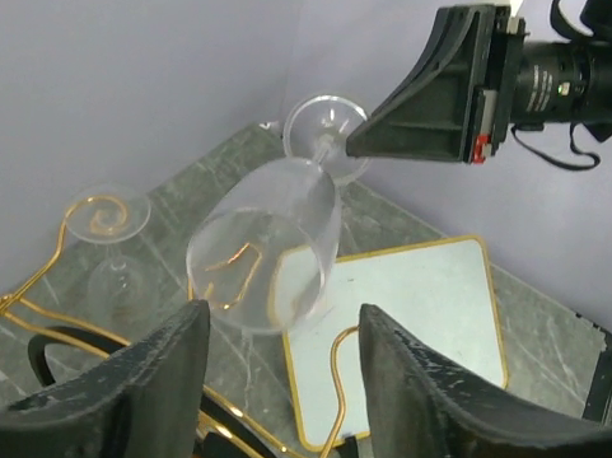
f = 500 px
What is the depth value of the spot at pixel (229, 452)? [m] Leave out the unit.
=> 0.327
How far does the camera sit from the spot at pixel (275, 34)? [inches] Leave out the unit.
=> 32.7
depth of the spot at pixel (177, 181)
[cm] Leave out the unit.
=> 81.7
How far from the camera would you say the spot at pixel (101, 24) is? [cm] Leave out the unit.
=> 53.5
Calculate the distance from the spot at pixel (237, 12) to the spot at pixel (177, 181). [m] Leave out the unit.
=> 0.275
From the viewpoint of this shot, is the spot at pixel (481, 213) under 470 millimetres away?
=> no
